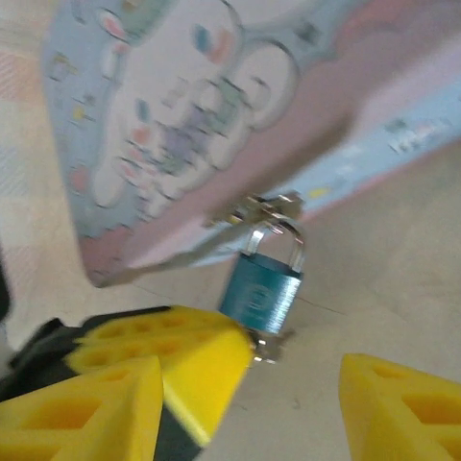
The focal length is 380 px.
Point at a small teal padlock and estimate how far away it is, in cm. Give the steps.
Pixel: (263, 283)
Opposite edges: (238, 261), (299, 286)
Size in pixels = √((299 − 238)² + (286 − 261)²) = 66 px
True size ≈ 2.4 cm
Depth = focal length × true size / size in pixels = 380 × 2.4 / 66 = 13.8 cm
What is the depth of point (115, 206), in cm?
14.7
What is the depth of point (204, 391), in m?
0.128
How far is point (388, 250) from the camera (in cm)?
14.9
